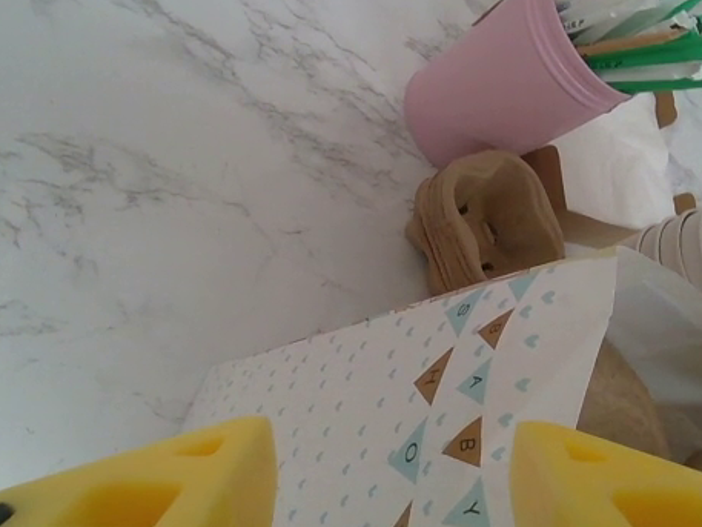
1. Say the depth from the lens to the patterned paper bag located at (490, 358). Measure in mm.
158 mm
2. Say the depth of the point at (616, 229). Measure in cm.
52.4 cm
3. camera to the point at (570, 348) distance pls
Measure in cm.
13.6 cm
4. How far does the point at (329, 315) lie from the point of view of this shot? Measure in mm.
404 mm
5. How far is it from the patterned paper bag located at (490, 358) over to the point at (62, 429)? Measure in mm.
243 mm
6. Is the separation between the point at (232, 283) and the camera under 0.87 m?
yes
